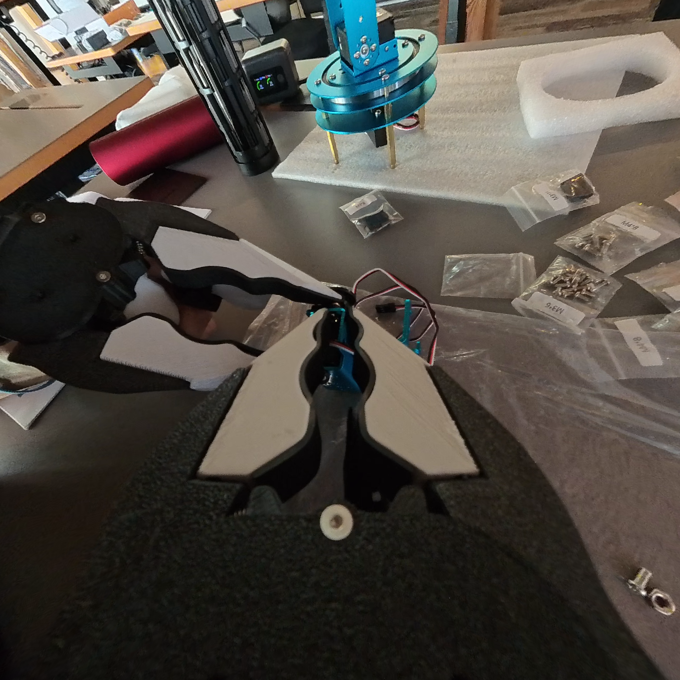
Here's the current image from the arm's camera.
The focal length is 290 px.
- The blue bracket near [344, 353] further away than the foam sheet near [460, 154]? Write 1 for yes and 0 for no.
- 0
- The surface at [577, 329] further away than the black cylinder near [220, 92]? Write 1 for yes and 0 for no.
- 0
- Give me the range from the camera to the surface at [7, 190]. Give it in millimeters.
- 683 mm
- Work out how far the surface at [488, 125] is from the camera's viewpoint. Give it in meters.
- 0.289 m
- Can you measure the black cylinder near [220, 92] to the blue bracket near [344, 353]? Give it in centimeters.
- 33.5 cm
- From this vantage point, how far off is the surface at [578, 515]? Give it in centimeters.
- 13.1 cm
